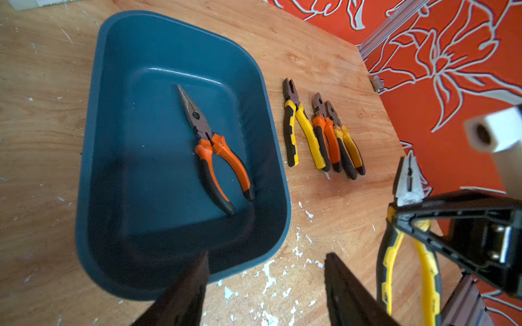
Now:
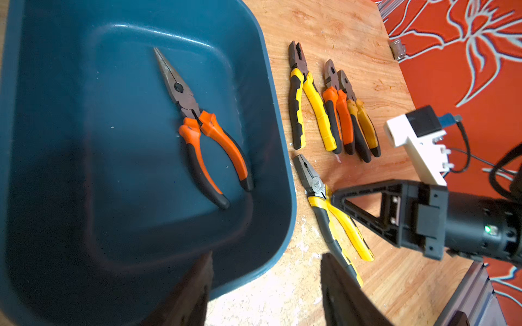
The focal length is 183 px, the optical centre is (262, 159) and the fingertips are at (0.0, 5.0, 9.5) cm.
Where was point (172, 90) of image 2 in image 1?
[191, 117]
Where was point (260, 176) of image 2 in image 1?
[260, 188]
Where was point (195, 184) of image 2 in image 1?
[207, 193]
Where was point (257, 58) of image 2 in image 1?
[257, 92]
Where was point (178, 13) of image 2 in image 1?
[197, 60]
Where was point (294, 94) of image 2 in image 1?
[288, 121]
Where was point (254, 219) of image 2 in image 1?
[255, 224]
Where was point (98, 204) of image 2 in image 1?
[130, 207]
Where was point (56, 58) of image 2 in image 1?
[113, 95]
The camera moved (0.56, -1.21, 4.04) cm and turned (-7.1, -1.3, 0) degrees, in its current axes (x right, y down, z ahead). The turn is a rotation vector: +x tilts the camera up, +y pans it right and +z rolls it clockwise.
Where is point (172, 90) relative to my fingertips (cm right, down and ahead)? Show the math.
Match in image 1: (191, 117)
Lens distortion: small
Without the rotation = (191, 117) rotated by (7.1, 1.3, 0) degrees = (193, 93)
Parallax in x = 193 - 172 = 21 px
Pixels from centre = 193 - 262 = -69 px
Depth = (focal length × move right - pixels from centre × move ahead) / parallax = (183 × 0.56 - (-69) × 4.04) / 21 = (102.48 - (-278.76)) / 21 = 381.24 / 21 = 18.2 cm
Right of the camera ≈ -8.9 cm
Down from the camera ≈ -6.3 cm
From the fingertips = (right, down, depth) - fingertips = (-8.9, -6.3, 18.2) - (0.0, 5.0, 9.5) = (-8.9, -11.3, 8.7) cm
Is that point where the fingertips would close? no
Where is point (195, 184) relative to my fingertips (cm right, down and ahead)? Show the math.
Match in image 1: (207, 193)
Lens distortion: small
Without the rotation = (207, 193) rotated by (7.1, 1.3, 0) degrees = (212, 170)
Parallax in x = 212 - 195 = 17 px
Pixels from centre = 212 - 262 = -50 px
Depth = (focal length × move right - pixels from centre × move ahead) / parallax = (183 × 0.56 - (-50) × 4.04) / 17 = (102.48 - (-202)) / 17 = 304.48 / 17 = 17.9 cm
Right of the camera ≈ -6.6 cm
Down from the camera ≈ 2.3 cm
From the fingertips = (right, down, depth) - fingertips = (-6.6, 2.3, 17.9) - (0.0, 5.0, 9.5) = (-6.6, -2.7, 8.4) cm
Is that point where the fingertips would close? no
